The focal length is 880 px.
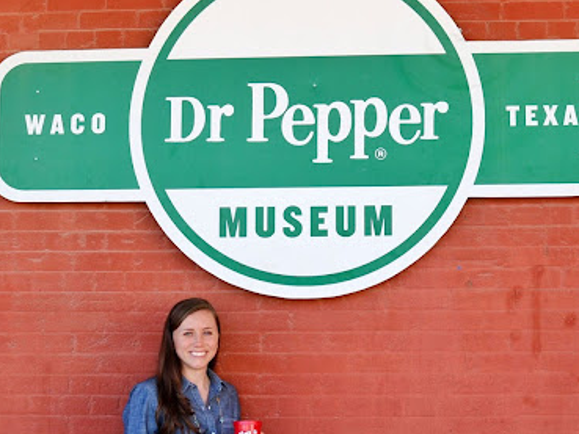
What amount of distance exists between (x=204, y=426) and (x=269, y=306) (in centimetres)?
62

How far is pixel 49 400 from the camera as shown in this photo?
3.75 metres

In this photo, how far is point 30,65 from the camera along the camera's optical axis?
3884 millimetres

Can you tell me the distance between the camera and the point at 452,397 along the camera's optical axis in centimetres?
358

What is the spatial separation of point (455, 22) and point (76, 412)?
2.30 metres

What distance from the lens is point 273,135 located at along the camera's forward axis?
374 cm

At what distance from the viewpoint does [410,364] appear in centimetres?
361

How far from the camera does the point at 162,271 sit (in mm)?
3746

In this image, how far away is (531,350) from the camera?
11.7 ft

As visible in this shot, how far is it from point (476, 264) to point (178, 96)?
1444 millimetres

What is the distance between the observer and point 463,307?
3.61 m

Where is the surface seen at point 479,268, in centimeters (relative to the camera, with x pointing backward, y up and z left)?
(-363, -21, -79)

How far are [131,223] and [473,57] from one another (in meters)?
1.61

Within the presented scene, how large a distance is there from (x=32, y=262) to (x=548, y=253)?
218cm

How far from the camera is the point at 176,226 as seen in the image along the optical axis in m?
3.72

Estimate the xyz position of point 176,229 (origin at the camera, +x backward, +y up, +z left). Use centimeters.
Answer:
(-371, -5, 47)

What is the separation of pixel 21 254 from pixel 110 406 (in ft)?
2.48

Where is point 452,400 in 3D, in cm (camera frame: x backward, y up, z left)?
(-358, -75, -67)
